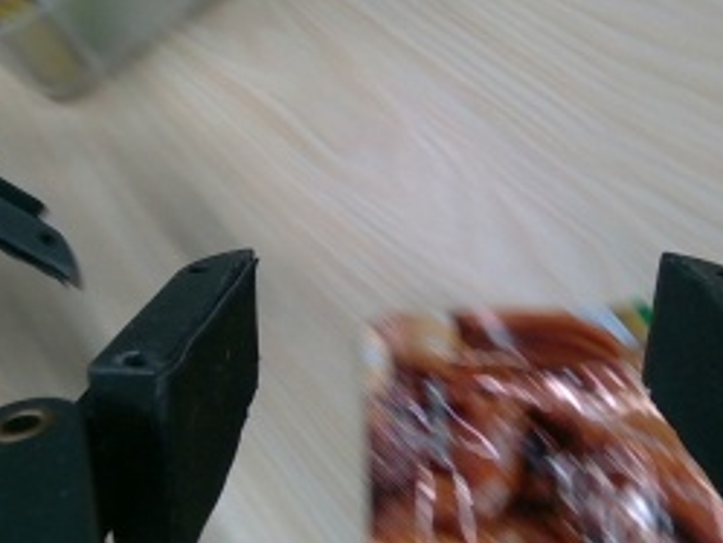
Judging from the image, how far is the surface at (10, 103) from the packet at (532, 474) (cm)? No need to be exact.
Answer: Approximately 30 cm
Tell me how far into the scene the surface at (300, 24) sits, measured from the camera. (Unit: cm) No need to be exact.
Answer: Approximately 30 cm
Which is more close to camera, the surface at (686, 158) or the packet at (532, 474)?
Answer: The packet at (532, 474)
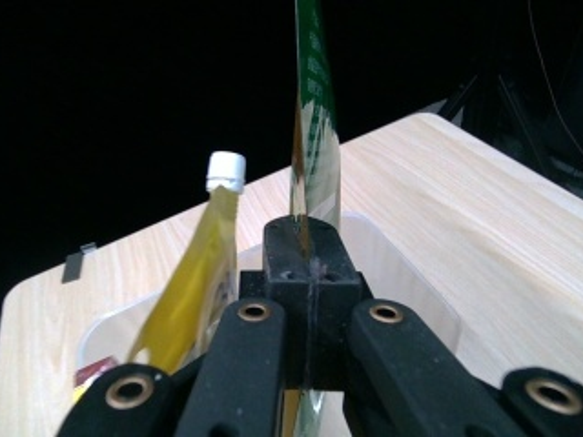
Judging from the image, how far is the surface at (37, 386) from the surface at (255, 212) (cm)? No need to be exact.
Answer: Approximately 29 cm
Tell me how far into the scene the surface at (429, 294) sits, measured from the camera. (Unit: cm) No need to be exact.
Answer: Approximately 26 cm
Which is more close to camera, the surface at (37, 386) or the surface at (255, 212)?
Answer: The surface at (37, 386)
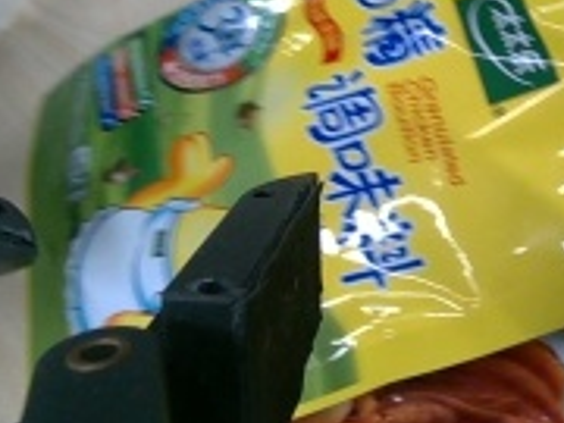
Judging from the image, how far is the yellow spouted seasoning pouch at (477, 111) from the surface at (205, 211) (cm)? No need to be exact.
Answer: Approximately 8 cm
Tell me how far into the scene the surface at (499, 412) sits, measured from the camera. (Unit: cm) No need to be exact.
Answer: Approximately 14 cm
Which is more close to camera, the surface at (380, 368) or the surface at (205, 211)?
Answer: The surface at (380, 368)
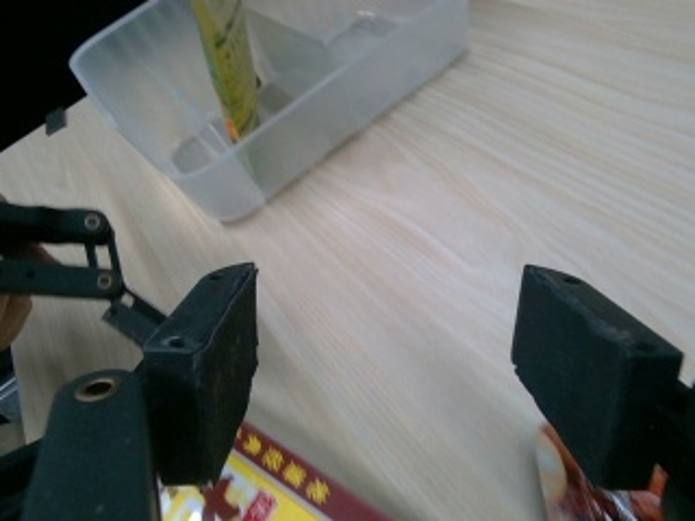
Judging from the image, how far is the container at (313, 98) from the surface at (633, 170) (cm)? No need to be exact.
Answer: Approximately 17 cm
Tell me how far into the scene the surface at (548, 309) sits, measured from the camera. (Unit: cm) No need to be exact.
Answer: Approximately 9 cm
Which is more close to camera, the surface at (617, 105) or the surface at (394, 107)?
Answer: The surface at (617, 105)
